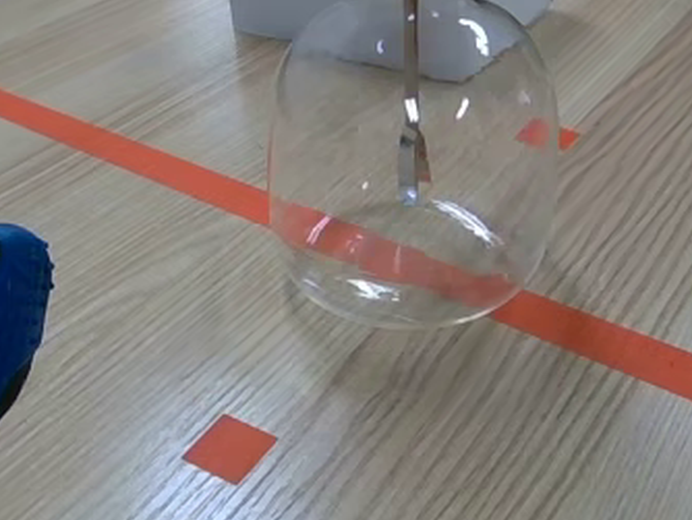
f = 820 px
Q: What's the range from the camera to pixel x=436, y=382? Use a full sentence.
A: The estimated depth of pixel x=436, y=382 from the camera is 0.252 metres.
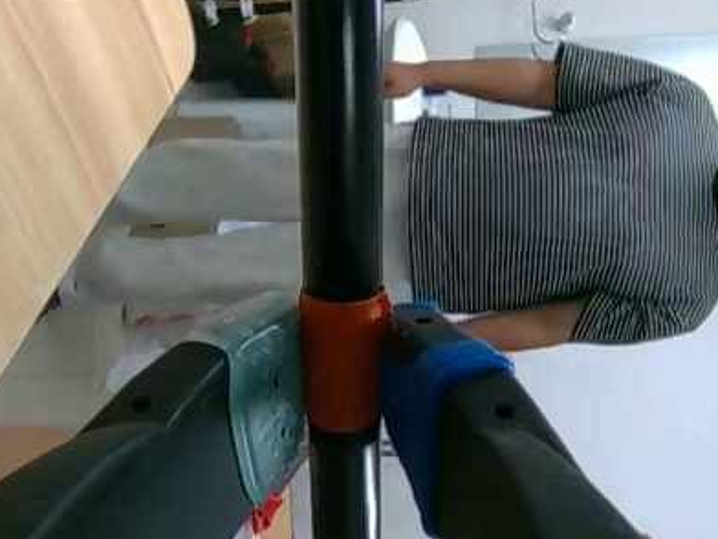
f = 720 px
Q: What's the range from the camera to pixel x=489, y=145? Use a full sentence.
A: The estimated depth of pixel x=489, y=145 from the camera is 1.211 metres.
